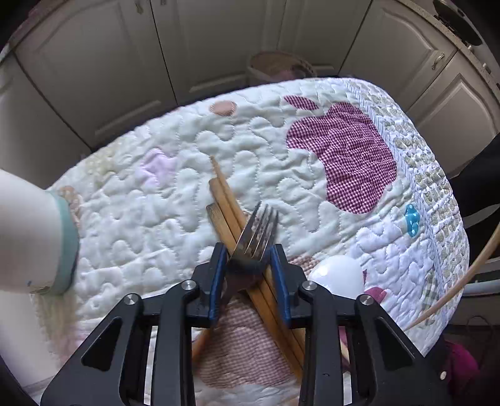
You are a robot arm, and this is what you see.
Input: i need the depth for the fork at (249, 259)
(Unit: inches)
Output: About 5 in
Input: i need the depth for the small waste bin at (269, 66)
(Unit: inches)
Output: About 25 in
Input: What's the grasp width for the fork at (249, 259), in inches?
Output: About 1 in
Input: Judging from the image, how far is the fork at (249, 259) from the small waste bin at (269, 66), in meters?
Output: About 0.81 m
